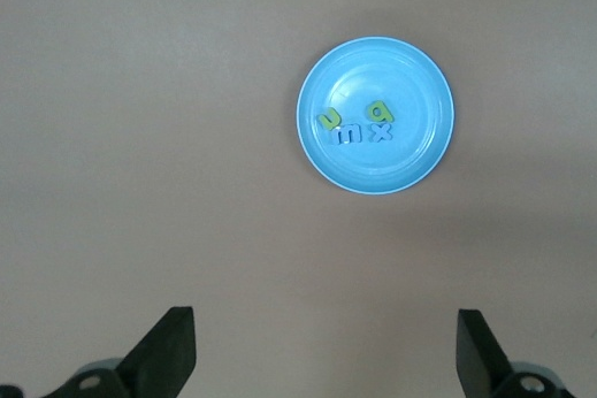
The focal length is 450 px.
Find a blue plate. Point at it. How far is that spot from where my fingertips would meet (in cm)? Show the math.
Where the fingertips would meet: pixel (325, 334), depth ≈ 16.4 cm
Blue plate: pixel (376, 108), depth ≈ 58.3 cm
Forward = object depth - fingertip depth = 58.3 - 16.4 = 41.9 cm
Right of the fingertips ≈ 4.1 cm
Down from the fingertips ≈ -13.7 cm
Straight-line distance = √(forward² + right² + down²) = √(41.9² + 4.1² + (-13.7)²) = 44.3 cm
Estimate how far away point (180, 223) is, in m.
0.613
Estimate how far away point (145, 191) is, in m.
0.605
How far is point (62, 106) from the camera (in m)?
0.587
